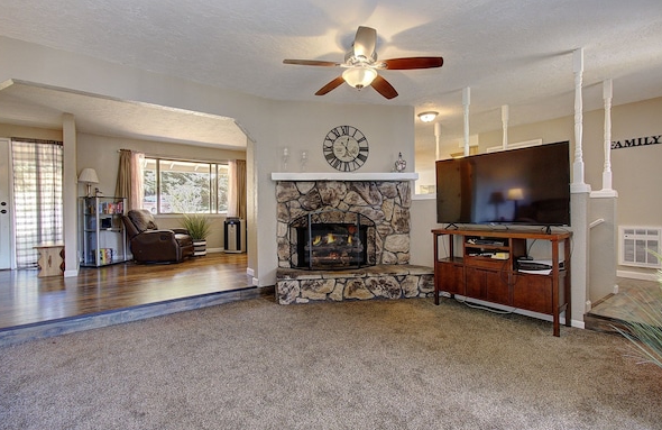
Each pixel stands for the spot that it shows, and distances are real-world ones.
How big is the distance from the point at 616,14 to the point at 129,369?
459 cm

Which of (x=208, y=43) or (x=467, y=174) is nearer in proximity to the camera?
(x=208, y=43)

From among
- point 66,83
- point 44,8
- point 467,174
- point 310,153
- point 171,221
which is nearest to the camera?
point 44,8

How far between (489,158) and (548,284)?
144 centimetres

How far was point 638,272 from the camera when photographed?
4.67m

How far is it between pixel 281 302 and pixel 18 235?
5074mm

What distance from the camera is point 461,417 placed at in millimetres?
1789

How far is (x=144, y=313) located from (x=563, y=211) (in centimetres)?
433

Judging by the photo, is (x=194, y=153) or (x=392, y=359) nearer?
(x=392, y=359)

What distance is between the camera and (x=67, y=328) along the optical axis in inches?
118

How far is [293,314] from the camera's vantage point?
354cm

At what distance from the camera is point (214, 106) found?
3908 millimetres

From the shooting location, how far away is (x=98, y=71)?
122 inches

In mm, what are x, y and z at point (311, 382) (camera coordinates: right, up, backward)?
(-132, -1109, -2149)

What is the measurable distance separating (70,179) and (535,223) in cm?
646

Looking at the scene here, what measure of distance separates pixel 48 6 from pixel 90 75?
82 cm

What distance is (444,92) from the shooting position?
4.25 m

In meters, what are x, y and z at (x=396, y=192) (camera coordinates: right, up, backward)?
(0.95, 0.33, -4.69)

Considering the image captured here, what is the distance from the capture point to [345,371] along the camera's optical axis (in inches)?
90.3

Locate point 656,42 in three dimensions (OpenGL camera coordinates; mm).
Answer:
(3033, 1610, -3039)

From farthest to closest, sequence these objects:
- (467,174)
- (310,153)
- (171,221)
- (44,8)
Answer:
(171,221), (310,153), (467,174), (44,8)

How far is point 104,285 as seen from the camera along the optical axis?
14.1ft
